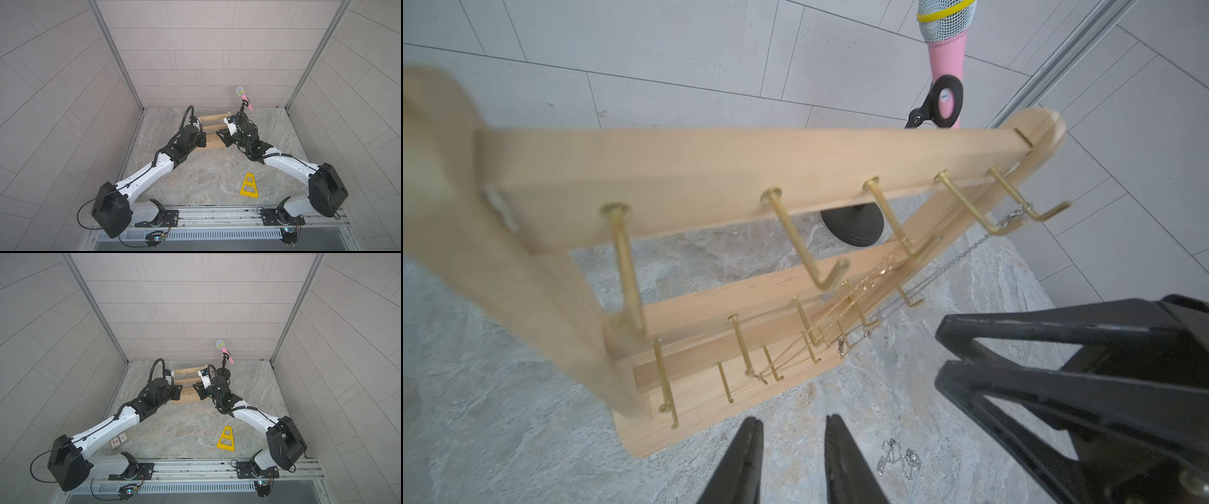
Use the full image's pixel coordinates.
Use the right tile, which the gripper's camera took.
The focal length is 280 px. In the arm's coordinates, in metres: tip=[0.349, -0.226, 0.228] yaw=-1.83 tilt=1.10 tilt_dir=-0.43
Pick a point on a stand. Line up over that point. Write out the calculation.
Stand: at (751, 162)
Going straight down, the gripper lands at: (723, 456)
Offset right in the picture ~ -0.029 m (as if seen from straight overhead; perspective puts the point's pixel right of the landing spot)
Offset up in the picture ~ 0.048 m
Picture right, in the arm's axes = (cos(yaw), sin(yaw)) = (cos(-1.83), sin(-1.83)) = (-0.256, -0.967)
Picture up, in the arm's axes = (-sin(yaw), cos(yaw)) = (0.967, -0.256)
Move = offset right * picture right + offset up * picture up = -0.029 * (-0.256, -0.967) + 0.048 * (0.967, -0.256) = (0.054, 0.016) m
New position = tip + move = (0.349, -0.226) + (0.054, 0.016) = (0.403, -0.210) m
Distance to move = sqrt(0.054**2 + 0.016**2) = 0.056 m
Lined up already (within 0.02 m)? 0.056 >= 0.02, so no
